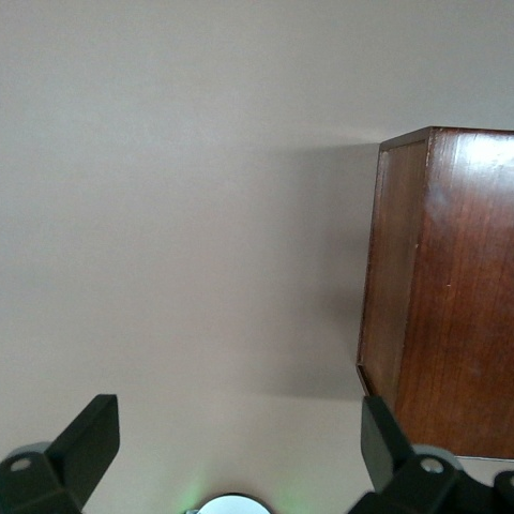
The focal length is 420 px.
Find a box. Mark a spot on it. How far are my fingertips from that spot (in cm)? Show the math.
Where the fingertips would meet: at (239, 418), depth: about 16.4 cm
Box: at (498, 300), depth: about 41.5 cm
Forward = object depth - fingertip depth = 41.5 - 16.4 = 25.1 cm
Right of the fingertips: about 24.5 cm
Down from the fingertips: about -2.3 cm
Total distance = sqrt(forward^2 + right^2 + down^2) = sqrt(25.1^2 + 24.5^2 + (-2.3)^2) = 35.2 cm
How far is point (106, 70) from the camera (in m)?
0.59
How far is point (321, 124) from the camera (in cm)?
59.1
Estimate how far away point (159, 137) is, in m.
0.60
